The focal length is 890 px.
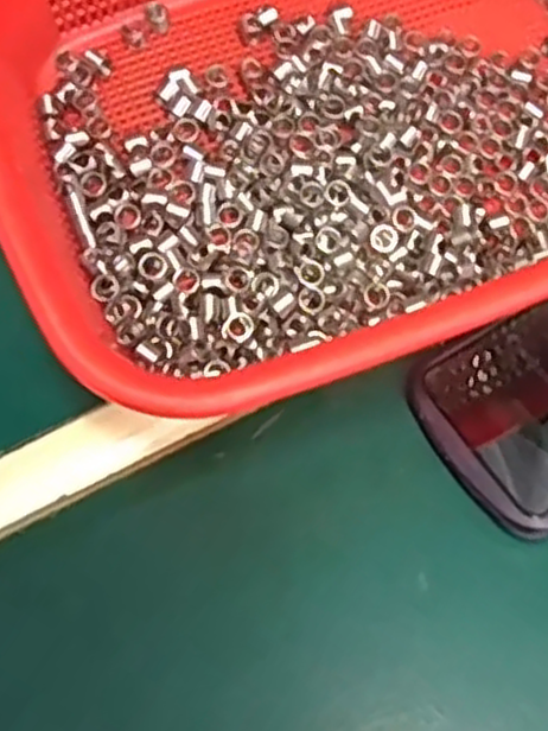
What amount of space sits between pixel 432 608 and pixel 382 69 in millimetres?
216

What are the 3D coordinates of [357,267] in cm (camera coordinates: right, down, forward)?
(3.3, -3.8, 33.8)

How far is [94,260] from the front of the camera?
0.338 m

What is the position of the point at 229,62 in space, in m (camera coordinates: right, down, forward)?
(-0.018, -0.127, 0.366)

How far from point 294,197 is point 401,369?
0.079 meters

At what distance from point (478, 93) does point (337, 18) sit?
6.8cm

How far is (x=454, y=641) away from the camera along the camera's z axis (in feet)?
0.970

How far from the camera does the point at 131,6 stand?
37.3 centimetres

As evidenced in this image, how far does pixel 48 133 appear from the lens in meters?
0.355

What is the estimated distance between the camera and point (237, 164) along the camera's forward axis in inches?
13.71

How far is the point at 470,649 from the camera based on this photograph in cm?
29.4

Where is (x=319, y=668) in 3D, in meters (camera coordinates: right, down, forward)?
(0.016, 0.100, 0.302)

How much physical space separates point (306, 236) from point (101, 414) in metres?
0.103

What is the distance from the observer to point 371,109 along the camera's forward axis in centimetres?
35.8

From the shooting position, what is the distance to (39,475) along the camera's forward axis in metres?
0.337

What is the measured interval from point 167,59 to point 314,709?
0.256 meters

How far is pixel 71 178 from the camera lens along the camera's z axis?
0.350m
